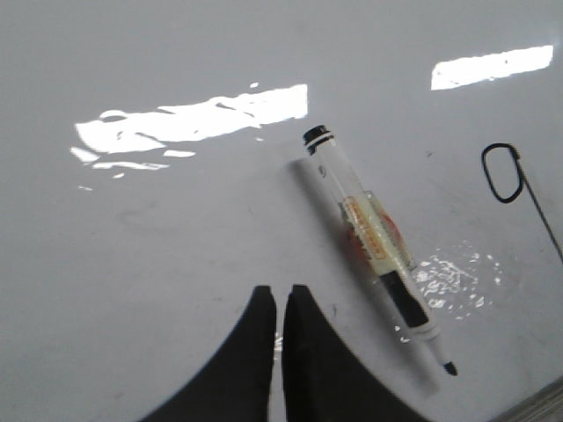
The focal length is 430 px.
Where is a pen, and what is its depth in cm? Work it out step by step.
Position in the image: (390, 259)
Edge pixels: (317, 127), (453, 375)
Size in pixels = √((453 − 317)² + (375 − 127)²) = 283 px
Actual size ≈ 14.4 cm
Distance from the camera = focal length × actual size / size in pixels = 430 × 14.4 / 283 = 21.9 cm
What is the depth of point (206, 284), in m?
0.20
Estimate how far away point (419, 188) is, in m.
0.26
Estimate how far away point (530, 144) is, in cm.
29.9
